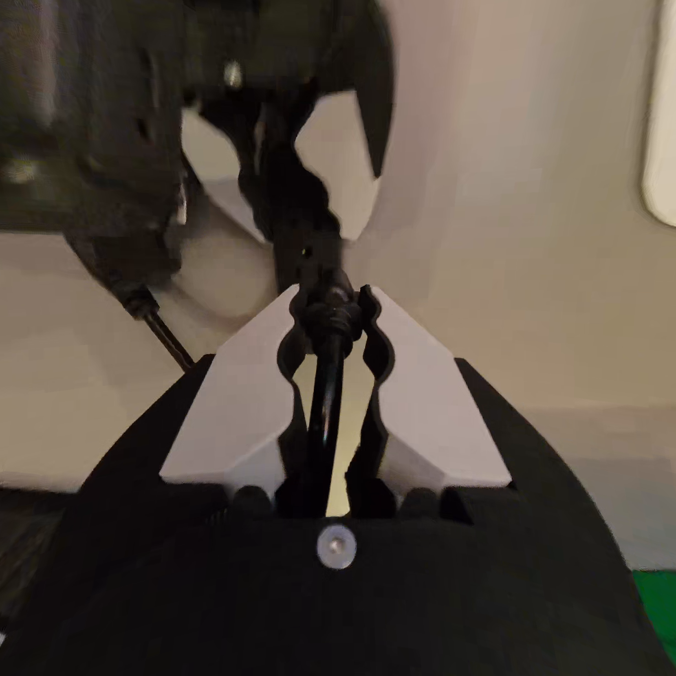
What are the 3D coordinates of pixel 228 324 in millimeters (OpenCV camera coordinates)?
(-76, -10, 228)

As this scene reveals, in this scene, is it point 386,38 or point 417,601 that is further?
point 386,38

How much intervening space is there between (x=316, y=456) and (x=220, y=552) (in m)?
0.044

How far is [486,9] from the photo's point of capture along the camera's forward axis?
162 mm

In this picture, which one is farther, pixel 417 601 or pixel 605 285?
pixel 605 285

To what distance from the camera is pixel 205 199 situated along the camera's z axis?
20.4 cm

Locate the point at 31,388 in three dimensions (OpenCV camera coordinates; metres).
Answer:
(-0.239, 0.039, 0.256)

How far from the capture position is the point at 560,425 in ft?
0.751

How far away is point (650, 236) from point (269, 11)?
227 millimetres

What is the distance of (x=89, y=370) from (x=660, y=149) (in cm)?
38.9

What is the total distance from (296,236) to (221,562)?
0.534ft

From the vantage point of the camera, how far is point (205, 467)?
6.6 centimetres

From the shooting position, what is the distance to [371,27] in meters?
0.089

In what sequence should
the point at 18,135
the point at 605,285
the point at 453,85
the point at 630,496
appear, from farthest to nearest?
the point at 630,496
the point at 605,285
the point at 453,85
the point at 18,135

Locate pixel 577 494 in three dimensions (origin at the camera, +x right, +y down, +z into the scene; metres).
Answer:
(0.045, 0.029, 0.063)

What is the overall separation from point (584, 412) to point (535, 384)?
0.039 m

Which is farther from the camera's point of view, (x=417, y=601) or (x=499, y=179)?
(x=499, y=179)

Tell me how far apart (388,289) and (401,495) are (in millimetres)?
152

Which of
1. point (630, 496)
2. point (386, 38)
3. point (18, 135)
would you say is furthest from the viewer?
point (630, 496)

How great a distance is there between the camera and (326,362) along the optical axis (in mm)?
101

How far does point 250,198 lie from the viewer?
0.534 feet

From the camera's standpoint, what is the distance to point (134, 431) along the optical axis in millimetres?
72

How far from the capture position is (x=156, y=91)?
57mm
